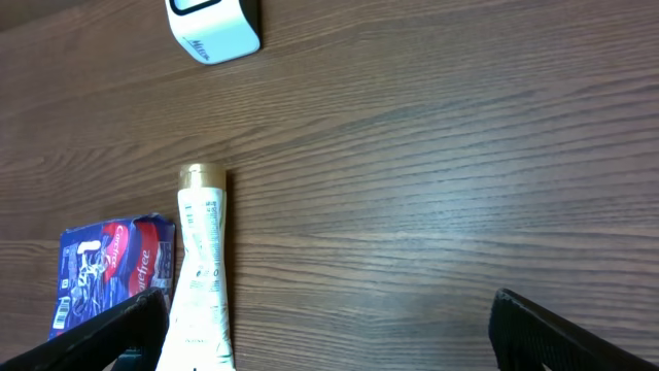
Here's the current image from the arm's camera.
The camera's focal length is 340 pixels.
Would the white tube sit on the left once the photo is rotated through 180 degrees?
no
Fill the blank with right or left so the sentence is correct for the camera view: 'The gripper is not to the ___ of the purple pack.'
left
